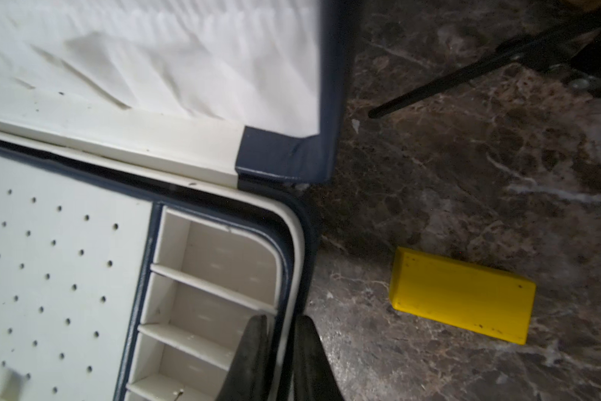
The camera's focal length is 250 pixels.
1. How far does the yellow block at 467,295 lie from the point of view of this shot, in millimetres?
In this image, the depth of the yellow block at 467,295 is roughly 126mm.
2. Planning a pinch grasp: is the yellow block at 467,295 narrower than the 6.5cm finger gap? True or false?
true
